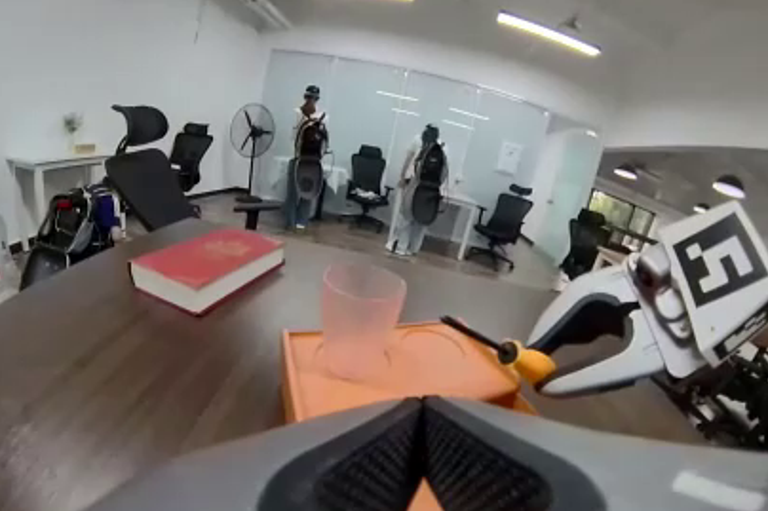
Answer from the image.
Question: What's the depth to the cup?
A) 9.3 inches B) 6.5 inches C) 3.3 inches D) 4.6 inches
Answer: A)

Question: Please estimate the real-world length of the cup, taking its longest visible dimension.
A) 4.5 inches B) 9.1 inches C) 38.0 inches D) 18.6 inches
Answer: A)

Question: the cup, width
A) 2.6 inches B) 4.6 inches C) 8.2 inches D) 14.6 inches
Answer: A)

